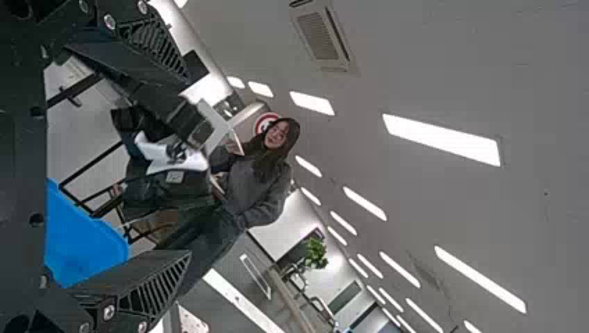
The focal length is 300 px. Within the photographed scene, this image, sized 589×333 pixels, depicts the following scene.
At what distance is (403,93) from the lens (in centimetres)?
272.5

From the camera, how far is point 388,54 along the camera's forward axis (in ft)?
8.431

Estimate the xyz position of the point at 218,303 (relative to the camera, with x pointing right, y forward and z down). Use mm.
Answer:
(-936, 3518, 1620)

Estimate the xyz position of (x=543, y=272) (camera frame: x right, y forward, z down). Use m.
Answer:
(2.223, 2.711, 0.976)

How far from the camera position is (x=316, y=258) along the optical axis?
25.361 ft

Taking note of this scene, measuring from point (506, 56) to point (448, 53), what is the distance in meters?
0.393

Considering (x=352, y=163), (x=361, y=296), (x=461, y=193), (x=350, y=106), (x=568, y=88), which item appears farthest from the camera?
(x=361, y=296)

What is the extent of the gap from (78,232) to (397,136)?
312.7 centimetres

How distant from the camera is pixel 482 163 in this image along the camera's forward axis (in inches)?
98.10

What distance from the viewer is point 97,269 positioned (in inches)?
20.97

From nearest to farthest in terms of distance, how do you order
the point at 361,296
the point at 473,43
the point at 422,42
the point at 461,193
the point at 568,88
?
the point at 568,88 → the point at 473,43 → the point at 422,42 → the point at 461,193 → the point at 361,296

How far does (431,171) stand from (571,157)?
1.361 m

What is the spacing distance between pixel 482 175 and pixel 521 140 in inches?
23.28

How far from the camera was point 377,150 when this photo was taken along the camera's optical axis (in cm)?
381.3

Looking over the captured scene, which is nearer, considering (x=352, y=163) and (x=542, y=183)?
(x=542, y=183)

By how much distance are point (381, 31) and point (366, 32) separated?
0.192m

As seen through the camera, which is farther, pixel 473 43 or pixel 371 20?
pixel 371 20

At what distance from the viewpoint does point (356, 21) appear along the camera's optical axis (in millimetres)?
2624

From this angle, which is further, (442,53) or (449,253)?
(449,253)

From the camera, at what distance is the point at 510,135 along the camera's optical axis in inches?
82.42

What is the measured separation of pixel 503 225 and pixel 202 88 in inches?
254.35

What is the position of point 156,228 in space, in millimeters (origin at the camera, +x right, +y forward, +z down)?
(-856, 1805, 379)

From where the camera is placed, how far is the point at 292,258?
773.9 centimetres
